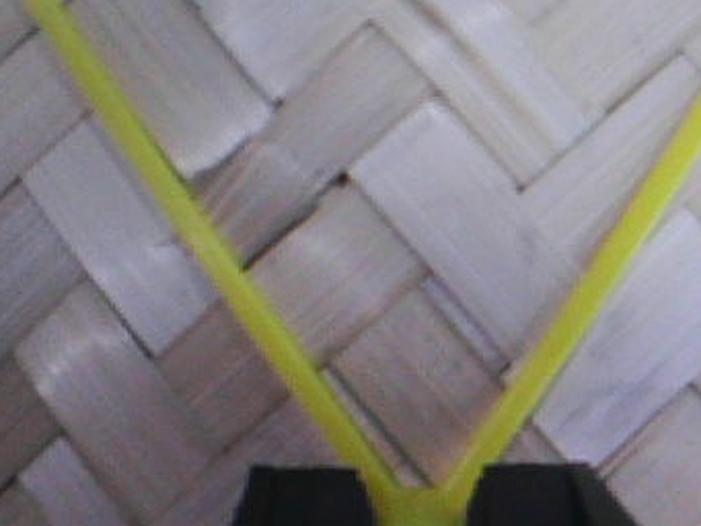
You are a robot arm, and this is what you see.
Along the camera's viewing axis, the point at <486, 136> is 14 centimeters out.
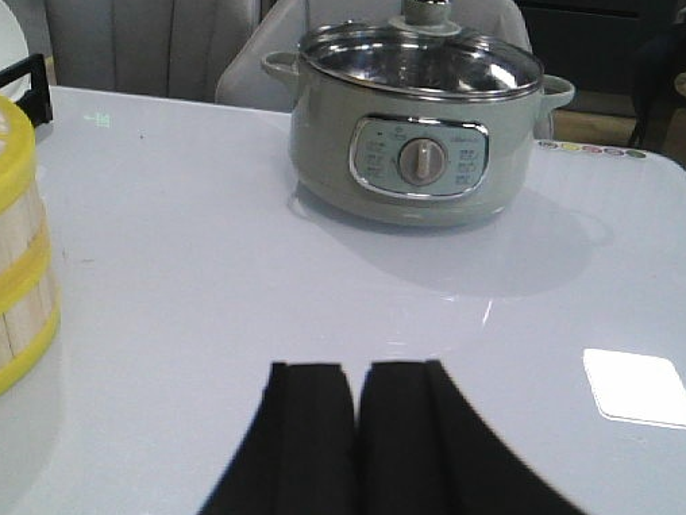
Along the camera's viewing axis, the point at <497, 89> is 58 centimeters out.
